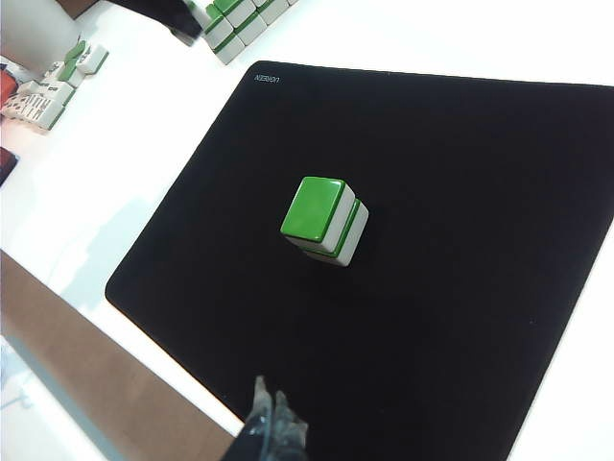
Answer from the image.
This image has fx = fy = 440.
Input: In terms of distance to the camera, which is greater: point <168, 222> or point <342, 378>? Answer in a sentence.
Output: Point <168, 222> is farther.
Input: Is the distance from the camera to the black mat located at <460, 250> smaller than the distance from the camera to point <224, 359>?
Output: yes
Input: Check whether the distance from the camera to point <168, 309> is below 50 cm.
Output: yes
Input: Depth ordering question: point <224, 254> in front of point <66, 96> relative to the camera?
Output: yes
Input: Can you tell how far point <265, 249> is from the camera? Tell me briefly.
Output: 34.0 cm, roughly.
